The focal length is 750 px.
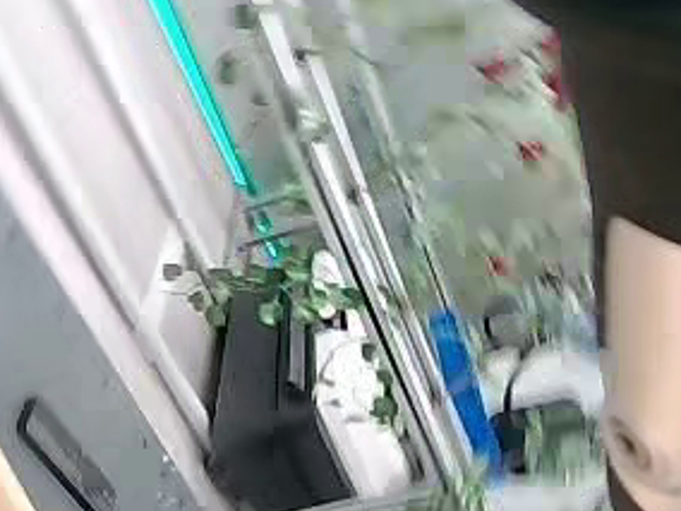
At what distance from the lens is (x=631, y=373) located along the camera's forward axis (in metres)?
0.092

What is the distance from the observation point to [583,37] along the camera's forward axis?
0.217 feet

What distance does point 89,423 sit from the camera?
2.355 ft

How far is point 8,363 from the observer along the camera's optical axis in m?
0.617

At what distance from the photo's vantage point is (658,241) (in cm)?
7.7

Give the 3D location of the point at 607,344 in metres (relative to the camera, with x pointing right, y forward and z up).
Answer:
(0.032, 0.095, -0.010)

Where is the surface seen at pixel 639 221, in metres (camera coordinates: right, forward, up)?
(0.030, 0.078, 0.004)

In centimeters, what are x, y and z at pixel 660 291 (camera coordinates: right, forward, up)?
(3.3, 8.1, -0.3)

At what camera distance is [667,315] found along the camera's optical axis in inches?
3.24

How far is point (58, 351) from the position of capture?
68.9 cm

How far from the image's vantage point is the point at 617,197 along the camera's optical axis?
0.255ft

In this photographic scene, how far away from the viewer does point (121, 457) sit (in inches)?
29.74
